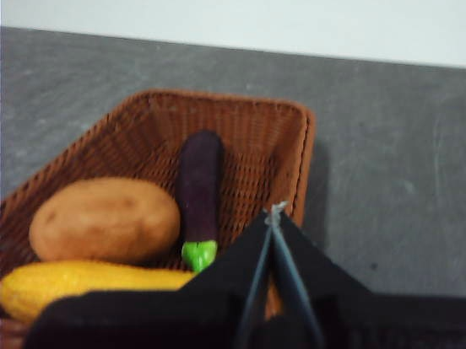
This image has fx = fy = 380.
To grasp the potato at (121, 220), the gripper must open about 54 millimeters.
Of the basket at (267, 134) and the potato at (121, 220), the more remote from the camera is the basket.
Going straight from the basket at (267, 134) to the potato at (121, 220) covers 193 millimeters.
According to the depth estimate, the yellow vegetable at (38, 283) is 212 millimeters from the camera.
